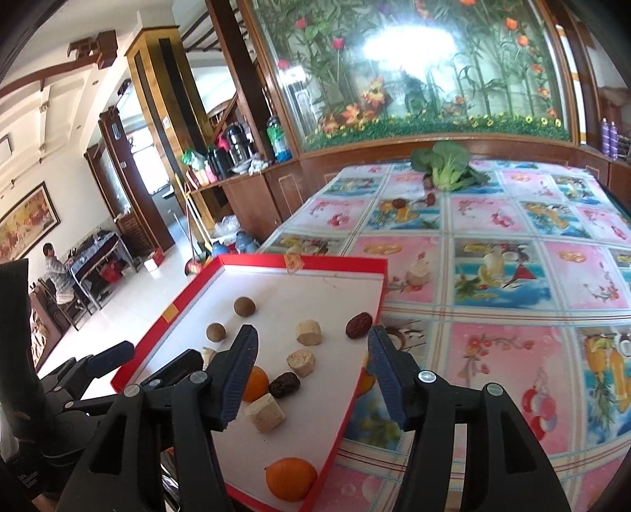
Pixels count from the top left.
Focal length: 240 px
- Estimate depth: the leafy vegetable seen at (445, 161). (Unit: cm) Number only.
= 38.9
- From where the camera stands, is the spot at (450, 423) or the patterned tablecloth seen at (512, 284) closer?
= spot at (450, 423)
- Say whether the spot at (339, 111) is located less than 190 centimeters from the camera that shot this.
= yes
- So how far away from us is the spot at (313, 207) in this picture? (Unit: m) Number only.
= 0.499
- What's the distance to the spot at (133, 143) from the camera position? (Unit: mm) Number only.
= 3495
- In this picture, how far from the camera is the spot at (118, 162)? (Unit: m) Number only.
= 2.387
